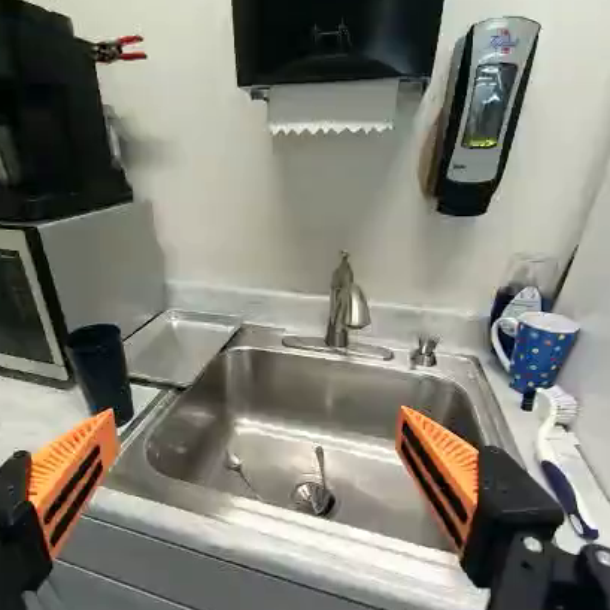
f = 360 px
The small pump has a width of 119 mm.
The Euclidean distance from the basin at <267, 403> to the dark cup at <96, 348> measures 480 mm.
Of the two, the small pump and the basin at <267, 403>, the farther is the basin.
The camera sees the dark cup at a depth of 543 mm.
